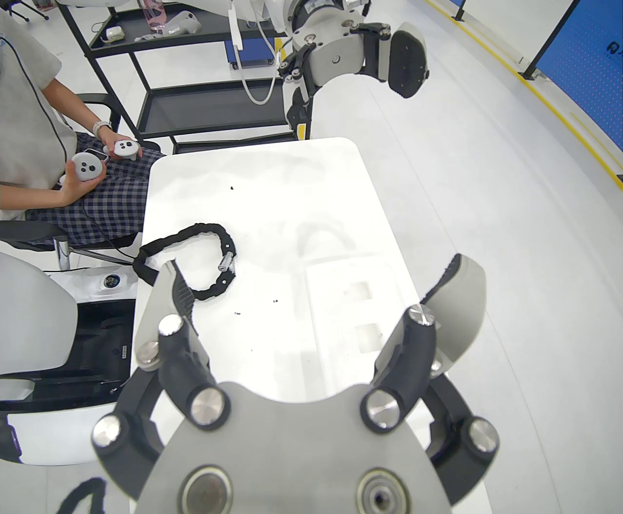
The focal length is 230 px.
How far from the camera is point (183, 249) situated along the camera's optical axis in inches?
20.81

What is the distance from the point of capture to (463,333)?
0.252ft

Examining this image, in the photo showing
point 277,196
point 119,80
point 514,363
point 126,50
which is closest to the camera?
point 277,196

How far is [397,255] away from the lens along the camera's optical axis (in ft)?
1.687

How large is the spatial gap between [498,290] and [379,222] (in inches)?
41.18

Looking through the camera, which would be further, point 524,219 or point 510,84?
point 510,84

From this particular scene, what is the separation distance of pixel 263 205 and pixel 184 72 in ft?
6.734

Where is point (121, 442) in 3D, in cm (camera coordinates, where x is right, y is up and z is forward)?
(-5.2, -5.5, 6.0)

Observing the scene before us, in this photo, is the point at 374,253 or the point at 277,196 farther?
the point at 277,196

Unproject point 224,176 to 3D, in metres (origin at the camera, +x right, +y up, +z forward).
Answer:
(-0.221, 0.190, 0.628)

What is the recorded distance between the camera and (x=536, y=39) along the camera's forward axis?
6.744 ft

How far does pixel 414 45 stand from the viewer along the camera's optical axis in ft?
0.635

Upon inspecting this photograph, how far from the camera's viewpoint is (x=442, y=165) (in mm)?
1537

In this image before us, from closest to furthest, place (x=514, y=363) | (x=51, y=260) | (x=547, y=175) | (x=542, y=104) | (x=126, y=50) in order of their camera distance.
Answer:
(x=126, y=50) < (x=51, y=260) < (x=514, y=363) < (x=547, y=175) < (x=542, y=104)

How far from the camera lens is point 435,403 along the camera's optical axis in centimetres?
7.8

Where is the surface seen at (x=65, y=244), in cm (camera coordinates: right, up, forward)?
(-68.8, 0.7, 62.7)

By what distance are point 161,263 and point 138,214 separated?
251mm

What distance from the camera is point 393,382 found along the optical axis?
64 millimetres

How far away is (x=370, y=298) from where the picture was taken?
1.550ft

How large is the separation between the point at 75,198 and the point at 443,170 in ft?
5.990

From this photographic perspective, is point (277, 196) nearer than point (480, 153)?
Yes

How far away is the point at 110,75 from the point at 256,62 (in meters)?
1.235

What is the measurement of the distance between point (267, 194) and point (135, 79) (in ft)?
6.967
